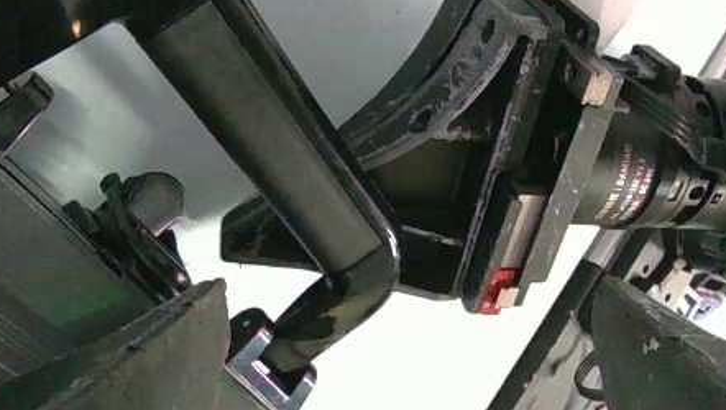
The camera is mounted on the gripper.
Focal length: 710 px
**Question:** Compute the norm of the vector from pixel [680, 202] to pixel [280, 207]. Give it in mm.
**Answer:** 138 mm

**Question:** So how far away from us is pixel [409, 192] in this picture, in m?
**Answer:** 0.231 m

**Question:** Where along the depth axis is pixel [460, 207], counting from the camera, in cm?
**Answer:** 23.0 cm

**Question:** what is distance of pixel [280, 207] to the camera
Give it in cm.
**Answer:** 18.2 cm

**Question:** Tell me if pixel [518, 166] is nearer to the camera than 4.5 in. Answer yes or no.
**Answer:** no

